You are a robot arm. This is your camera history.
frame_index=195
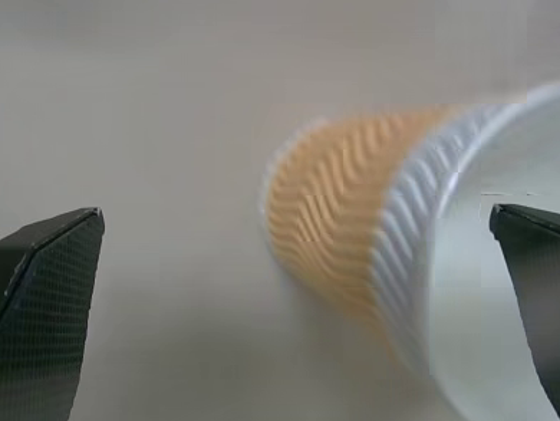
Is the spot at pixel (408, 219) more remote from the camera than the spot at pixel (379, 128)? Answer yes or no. No
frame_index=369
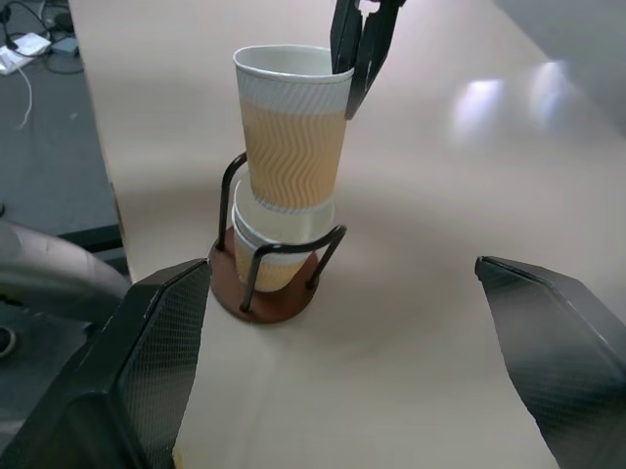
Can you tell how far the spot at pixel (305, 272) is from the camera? 36.1 cm
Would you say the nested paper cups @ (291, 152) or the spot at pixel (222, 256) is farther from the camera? The spot at pixel (222, 256)
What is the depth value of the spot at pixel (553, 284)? 7.6 cm
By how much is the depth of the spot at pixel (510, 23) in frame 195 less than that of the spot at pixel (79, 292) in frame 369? 27.1 cm
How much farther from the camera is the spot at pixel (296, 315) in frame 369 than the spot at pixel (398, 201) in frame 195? 22.0 cm
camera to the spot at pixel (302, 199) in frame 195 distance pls 17.2 cm
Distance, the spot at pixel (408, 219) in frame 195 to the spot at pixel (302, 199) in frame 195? 5.6 cm
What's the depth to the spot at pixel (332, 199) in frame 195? 15.4 cm
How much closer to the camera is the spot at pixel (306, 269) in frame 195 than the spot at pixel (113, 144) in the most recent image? 22.3 cm
